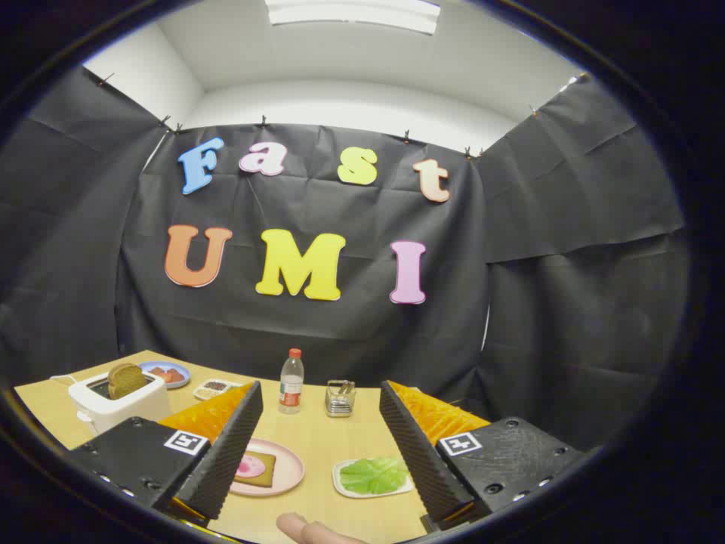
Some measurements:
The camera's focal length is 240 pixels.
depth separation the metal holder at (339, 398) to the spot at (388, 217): 19.4 inches
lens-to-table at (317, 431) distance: 19.2 inches
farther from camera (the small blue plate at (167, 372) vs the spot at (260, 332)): The spot at (260, 332)
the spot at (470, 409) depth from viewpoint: 36.0 inches
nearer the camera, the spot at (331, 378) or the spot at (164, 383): The spot at (164, 383)
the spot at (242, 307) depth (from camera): 36.0 inches
